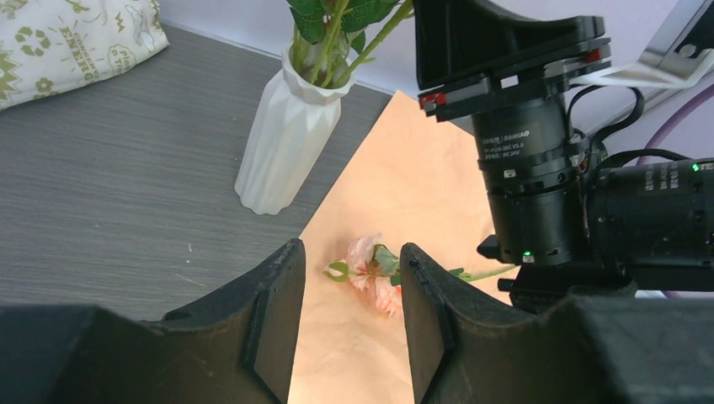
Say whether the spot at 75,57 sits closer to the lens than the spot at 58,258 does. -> no
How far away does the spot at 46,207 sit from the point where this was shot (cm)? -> 39.3 cm
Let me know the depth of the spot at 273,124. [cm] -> 35.5 cm
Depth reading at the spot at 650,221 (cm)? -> 18.4 cm
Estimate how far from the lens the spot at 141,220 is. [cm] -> 42.8 cm
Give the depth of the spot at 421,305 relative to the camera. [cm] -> 9.5 cm
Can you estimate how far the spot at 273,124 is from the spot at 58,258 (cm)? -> 26.8 cm
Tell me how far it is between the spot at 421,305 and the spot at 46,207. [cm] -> 46.5 cm
